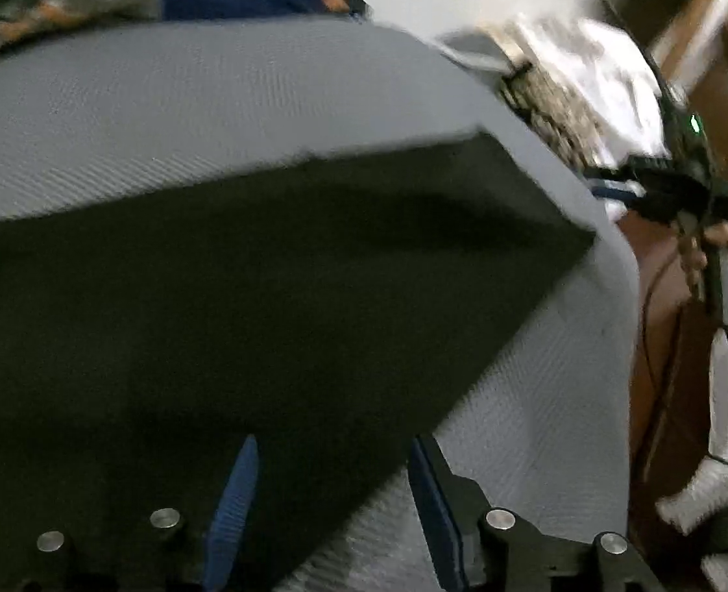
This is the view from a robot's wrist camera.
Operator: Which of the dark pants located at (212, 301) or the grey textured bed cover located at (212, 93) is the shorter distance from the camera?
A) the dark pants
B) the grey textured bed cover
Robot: A)
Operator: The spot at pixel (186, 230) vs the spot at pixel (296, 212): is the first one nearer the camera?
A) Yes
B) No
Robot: A)
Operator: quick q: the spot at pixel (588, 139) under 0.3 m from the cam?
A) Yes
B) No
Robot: B)
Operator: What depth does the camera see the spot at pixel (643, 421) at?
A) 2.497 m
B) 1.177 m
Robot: B)
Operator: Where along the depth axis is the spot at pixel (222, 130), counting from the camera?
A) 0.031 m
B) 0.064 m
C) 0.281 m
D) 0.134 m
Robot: C)
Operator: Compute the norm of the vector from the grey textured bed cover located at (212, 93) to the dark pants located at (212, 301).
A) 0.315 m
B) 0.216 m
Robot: B)
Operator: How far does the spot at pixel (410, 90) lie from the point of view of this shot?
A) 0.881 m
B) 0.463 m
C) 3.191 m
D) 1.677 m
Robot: B)
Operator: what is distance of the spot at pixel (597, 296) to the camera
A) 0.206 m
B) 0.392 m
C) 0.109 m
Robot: B)
